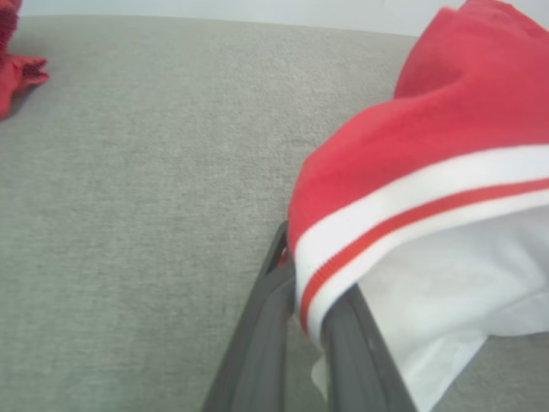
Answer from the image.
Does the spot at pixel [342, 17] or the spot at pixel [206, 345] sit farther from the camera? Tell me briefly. Probably the spot at pixel [342, 17].
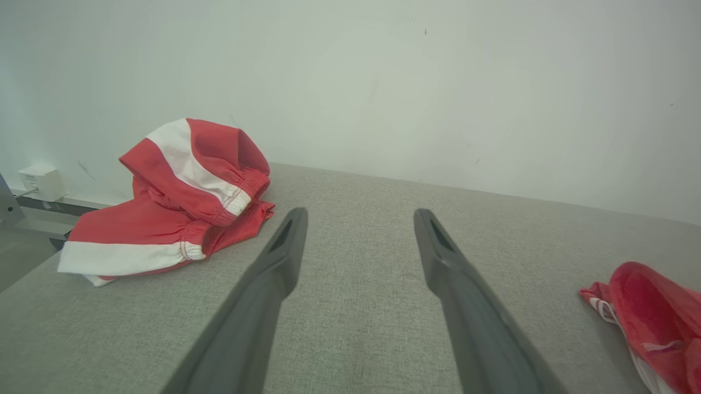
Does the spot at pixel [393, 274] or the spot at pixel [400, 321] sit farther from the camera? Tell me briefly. Probably the spot at pixel [393, 274].
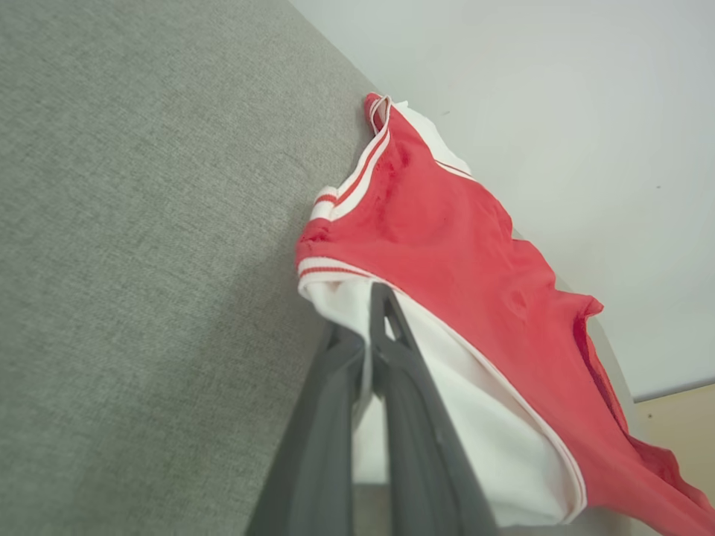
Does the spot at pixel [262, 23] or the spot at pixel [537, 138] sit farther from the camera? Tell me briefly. Probably the spot at pixel [537, 138].
